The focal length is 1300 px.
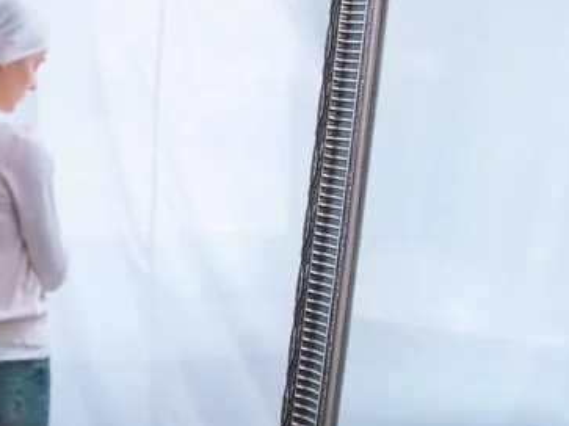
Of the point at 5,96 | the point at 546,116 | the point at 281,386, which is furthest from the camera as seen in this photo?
the point at 281,386

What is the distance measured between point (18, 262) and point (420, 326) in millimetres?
852

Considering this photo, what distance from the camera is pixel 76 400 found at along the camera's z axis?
2502 millimetres

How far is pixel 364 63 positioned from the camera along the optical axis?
1.44 meters

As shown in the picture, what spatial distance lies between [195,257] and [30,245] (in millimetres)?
471

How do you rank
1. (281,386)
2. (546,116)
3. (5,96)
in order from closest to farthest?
(546,116) → (5,96) → (281,386)

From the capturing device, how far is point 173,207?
8.04 ft

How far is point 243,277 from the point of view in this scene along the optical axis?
97.7 inches

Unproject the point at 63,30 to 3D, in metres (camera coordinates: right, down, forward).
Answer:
(-0.41, -0.34, 2.42)

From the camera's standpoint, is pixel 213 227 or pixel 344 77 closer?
pixel 344 77

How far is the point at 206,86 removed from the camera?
245 cm

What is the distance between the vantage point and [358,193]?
57.2 inches

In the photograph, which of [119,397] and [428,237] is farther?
[119,397]

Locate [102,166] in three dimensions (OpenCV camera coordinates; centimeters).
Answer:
(-34, -9, 245)

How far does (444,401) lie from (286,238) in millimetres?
1090

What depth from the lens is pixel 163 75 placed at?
2.43 metres

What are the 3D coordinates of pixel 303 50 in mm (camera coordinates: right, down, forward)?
(36, -306, 2446)

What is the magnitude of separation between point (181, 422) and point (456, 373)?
121 centimetres

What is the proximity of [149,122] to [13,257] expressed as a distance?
1.60ft

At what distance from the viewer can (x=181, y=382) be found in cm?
251

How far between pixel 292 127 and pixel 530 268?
121cm

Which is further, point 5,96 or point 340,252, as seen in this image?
point 5,96

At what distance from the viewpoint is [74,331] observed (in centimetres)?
247
